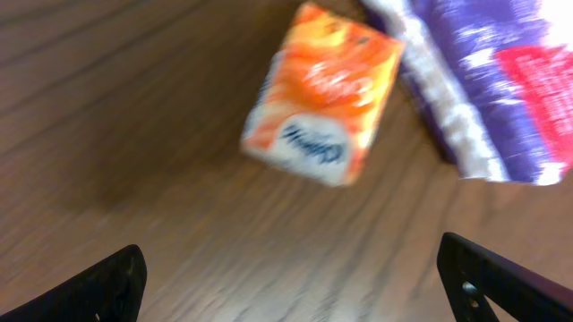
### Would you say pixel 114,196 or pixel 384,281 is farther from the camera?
pixel 384,281

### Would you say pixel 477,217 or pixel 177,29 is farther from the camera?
pixel 477,217

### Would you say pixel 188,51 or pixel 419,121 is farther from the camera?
pixel 419,121

